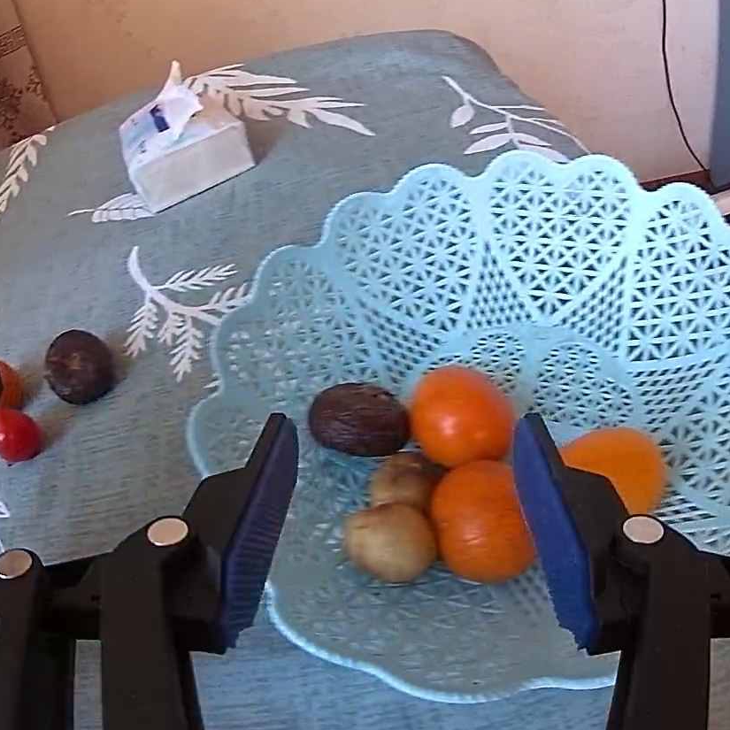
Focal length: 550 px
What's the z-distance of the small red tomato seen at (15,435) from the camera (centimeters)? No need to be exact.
~22 centimeters
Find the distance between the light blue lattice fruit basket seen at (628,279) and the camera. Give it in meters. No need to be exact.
~0.22 meters
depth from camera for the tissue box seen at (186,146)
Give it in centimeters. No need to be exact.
~37 centimeters
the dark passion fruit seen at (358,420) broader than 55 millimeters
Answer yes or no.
No
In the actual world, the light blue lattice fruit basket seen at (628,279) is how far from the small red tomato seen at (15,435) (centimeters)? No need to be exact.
~30 centimeters
